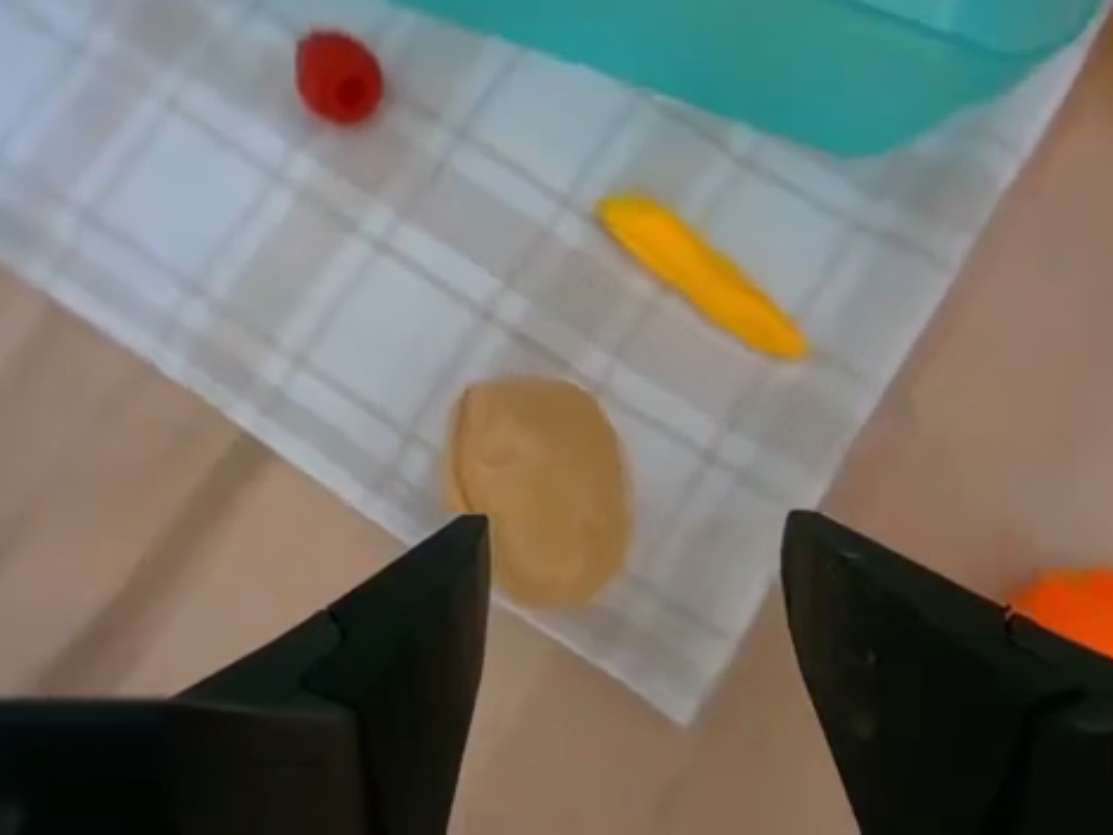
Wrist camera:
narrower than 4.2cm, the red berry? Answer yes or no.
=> yes
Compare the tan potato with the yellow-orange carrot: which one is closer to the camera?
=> the tan potato
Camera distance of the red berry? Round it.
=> approx. 20cm
